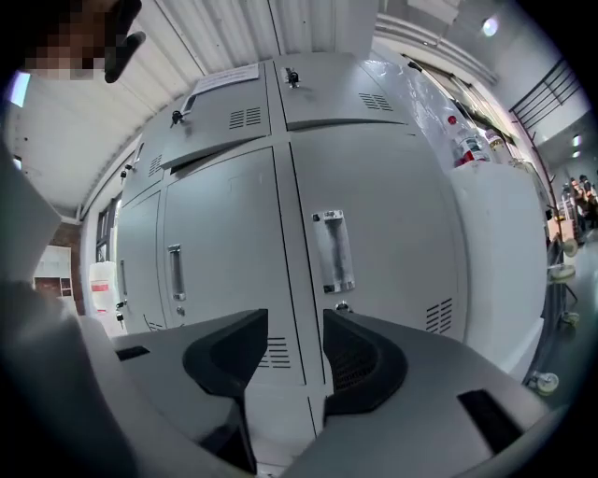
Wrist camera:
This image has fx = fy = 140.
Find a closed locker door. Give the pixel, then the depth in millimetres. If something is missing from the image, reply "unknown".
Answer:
402,216, 184 mm
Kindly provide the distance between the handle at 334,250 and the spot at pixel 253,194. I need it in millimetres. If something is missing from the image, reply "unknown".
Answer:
Roughly 153 mm
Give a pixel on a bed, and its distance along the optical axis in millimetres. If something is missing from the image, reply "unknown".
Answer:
unknown
